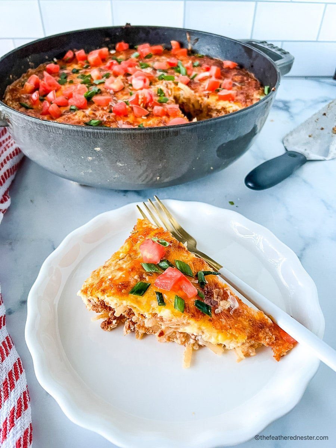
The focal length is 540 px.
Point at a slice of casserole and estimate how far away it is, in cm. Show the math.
Pixel: (176, 298)
Edges: (101, 266), (289, 348)
Span in the image = √((289 - 101)² + (348 - 266)²) = 205 px
True span ≈ 13.9 cm
Distance = focal length × true span / span in the image = 540 × 13.9 / 205 = 36.6 cm
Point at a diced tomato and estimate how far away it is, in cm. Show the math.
Pixel: (168, 278)
Edges: (154, 283), (182, 273)
Span in the image = √((182 - 154)² + (283 - 273)²) = 30 px
True span ≈ 2.0 cm
Distance = focal length × true span / span in the image = 540 × 2.0 / 30 = 36.0 cm
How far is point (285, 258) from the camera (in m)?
0.41
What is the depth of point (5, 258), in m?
0.44
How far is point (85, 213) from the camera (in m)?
0.48
